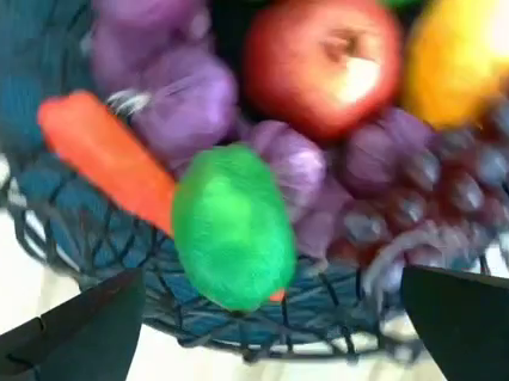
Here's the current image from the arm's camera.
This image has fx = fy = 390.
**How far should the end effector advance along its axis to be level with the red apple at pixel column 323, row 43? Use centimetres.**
8.3 centimetres

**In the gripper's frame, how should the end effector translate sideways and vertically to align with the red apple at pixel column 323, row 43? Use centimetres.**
right: 2.5 centimetres, up: 6.6 centimetres

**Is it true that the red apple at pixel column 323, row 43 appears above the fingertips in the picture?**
yes

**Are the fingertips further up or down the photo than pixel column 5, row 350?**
up

